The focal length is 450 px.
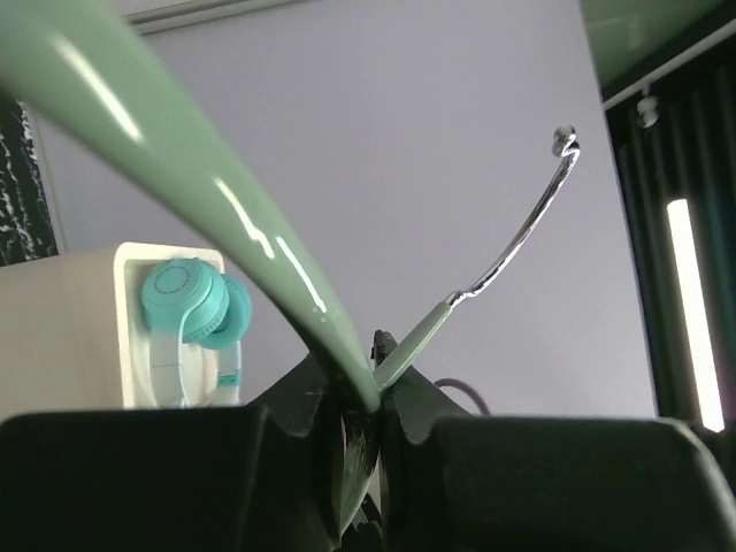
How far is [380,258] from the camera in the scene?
807mm

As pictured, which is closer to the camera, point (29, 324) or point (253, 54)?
point (29, 324)

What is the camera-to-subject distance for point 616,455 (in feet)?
0.104

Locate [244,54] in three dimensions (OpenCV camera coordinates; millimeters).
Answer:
(-222, -399, 787)

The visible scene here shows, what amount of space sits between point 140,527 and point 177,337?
0.411m

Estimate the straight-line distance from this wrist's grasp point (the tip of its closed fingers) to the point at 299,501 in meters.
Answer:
0.092

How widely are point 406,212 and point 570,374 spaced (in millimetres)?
416

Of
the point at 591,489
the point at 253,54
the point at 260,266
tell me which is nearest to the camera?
the point at 591,489

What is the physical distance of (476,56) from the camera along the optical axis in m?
0.796

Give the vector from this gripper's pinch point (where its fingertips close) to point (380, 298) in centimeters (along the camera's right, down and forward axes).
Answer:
(2.1, 1.4, 66.0)

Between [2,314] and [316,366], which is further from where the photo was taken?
[2,314]

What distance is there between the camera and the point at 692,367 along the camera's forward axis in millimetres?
2691

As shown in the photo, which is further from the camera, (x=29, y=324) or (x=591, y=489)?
(x=29, y=324)

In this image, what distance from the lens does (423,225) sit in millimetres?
805

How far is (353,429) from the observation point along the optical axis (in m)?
0.100

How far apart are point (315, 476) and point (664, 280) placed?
10.301ft

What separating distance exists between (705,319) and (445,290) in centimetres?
260.3

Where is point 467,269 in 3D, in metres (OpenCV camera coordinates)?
(0.176, -0.019, 0.806)

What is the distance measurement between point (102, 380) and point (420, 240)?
0.567m

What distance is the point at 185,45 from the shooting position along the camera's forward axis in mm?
783

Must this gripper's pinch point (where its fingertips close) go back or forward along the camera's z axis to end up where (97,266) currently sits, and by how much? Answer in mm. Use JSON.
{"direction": "forward", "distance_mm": 199}

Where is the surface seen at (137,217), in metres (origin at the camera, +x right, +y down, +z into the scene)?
(-0.418, -0.112, 0.800)

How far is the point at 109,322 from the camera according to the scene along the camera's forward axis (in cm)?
34.7

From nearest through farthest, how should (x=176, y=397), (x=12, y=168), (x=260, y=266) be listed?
(x=260, y=266), (x=176, y=397), (x=12, y=168)

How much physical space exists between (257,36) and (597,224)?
0.690 m

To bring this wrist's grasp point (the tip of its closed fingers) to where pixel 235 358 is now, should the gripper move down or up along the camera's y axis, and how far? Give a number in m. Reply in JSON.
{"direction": "down", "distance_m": 0.079}

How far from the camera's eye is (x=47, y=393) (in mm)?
348
